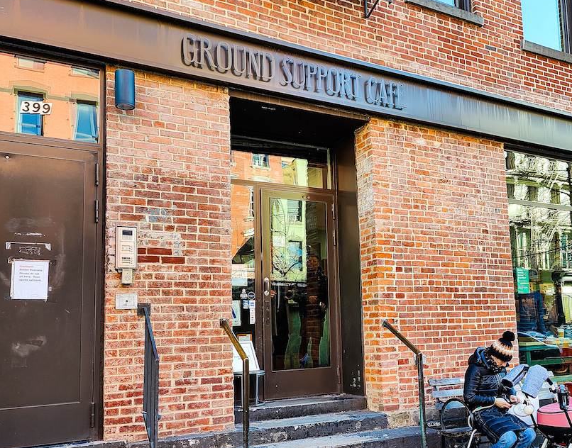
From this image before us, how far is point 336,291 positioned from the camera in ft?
22.7

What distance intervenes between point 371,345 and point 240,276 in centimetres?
164

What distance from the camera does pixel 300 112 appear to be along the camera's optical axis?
6.29 meters

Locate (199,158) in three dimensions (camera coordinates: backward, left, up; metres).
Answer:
(-5.51, 0.82, 0.62)

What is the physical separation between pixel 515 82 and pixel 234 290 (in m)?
4.73

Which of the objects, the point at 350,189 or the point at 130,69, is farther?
the point at 350,189

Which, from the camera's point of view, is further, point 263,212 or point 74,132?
point 263,212

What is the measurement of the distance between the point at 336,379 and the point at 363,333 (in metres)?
0.69

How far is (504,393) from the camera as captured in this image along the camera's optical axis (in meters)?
5.34

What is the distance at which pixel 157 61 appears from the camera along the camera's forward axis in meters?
5.32

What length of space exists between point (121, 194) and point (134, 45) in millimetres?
1356

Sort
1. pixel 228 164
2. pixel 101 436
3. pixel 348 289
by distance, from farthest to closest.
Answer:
pixel 348 289, pixel 228 164, pixel 101 436

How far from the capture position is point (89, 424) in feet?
15.7

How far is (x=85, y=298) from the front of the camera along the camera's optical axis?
4.93 m

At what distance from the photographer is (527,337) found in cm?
747

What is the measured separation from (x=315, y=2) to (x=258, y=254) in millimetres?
2866

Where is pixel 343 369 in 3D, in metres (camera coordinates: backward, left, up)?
(-6.71, -0.68, -1.72)

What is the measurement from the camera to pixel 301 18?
6277 millimetres

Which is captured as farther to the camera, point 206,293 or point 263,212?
point 263,212

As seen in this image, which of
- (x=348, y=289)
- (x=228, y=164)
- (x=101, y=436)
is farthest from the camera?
(x=348, y=289)

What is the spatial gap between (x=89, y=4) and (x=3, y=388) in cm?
328

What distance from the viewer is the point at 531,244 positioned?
7.78 metres

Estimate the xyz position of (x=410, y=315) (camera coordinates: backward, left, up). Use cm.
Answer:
(-641, -140, -103)
